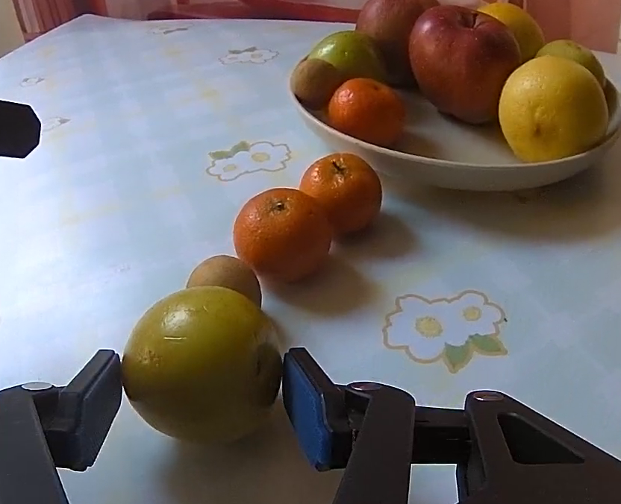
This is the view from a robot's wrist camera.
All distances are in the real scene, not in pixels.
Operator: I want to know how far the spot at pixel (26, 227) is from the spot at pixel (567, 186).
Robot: 0.279 meters
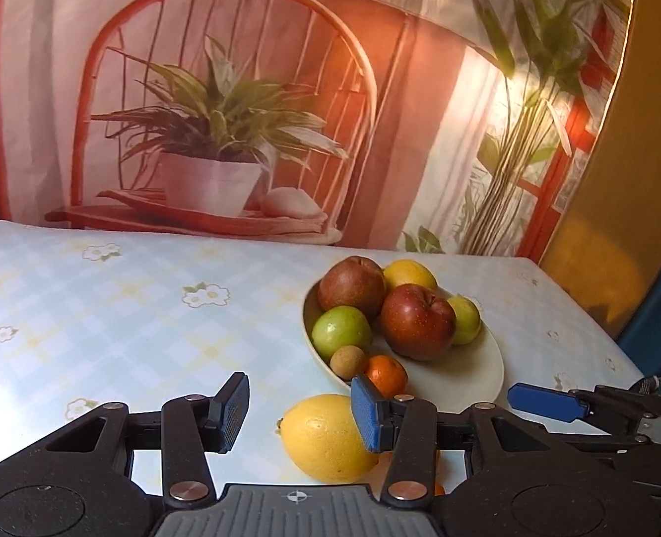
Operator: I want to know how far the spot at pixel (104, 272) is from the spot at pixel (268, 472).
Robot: 0.253 meters
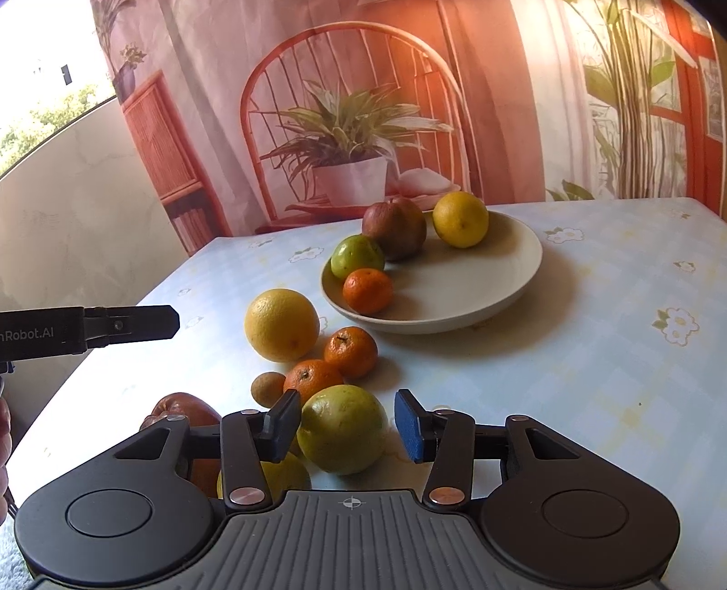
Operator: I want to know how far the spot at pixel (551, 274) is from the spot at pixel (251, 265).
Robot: 0.372 meters
